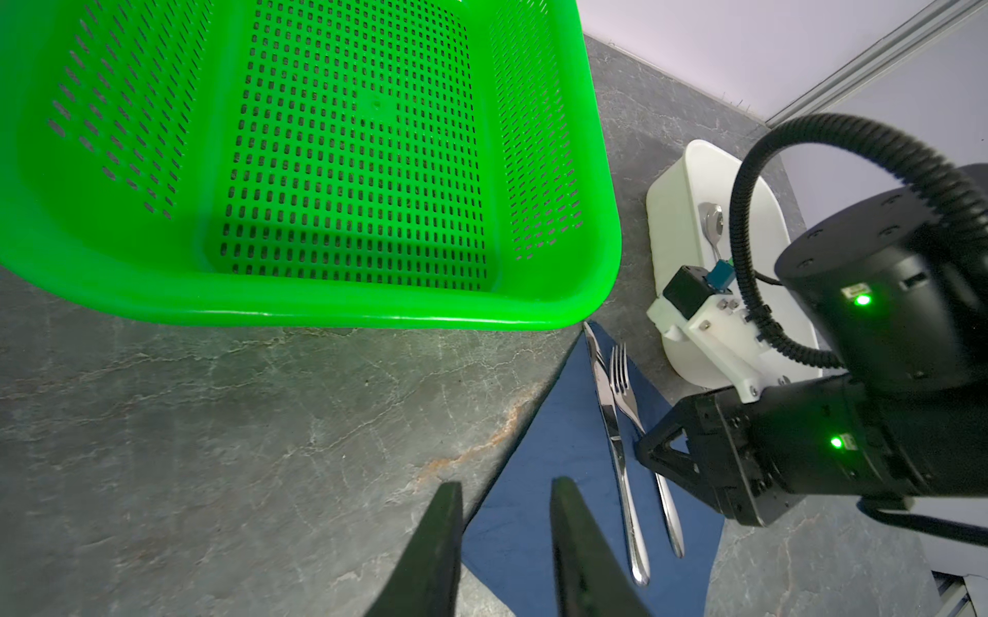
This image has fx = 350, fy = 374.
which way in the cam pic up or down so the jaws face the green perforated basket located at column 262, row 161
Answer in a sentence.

Shift up, then it points at the green perforated basket.

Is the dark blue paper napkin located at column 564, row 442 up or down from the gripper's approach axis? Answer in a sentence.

To aim directly at the dark blue paper napkin located at column 564, row 442, the end effector must shift, in its own frame, down.

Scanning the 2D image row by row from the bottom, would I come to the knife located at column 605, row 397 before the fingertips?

No.

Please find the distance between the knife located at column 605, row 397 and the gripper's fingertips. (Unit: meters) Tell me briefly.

0.220 m from the fingertips.

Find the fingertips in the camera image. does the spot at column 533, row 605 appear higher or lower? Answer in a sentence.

In the camera image, the spot at column 533, row 605 appears lower than the fingertips.

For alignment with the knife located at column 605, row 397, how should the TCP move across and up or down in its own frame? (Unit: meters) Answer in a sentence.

To center the knife located at column 605, row 397 on the tool axis, the gripper moves 0.092 m right and 0.110 m down.

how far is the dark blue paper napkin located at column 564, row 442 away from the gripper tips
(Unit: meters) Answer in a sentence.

I'd put it at 0.181 m.

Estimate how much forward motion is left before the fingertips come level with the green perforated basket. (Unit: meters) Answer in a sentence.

It's 0.181 m.

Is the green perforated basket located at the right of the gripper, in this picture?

no

